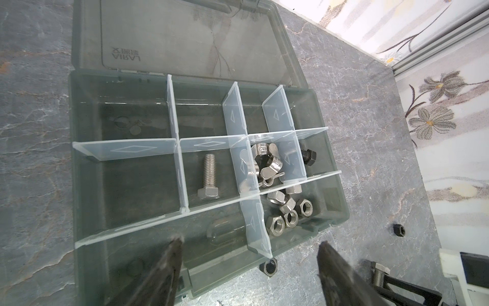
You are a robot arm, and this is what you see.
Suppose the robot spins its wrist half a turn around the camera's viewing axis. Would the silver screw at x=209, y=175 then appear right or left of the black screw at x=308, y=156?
right

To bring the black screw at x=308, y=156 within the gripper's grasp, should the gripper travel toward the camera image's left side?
no

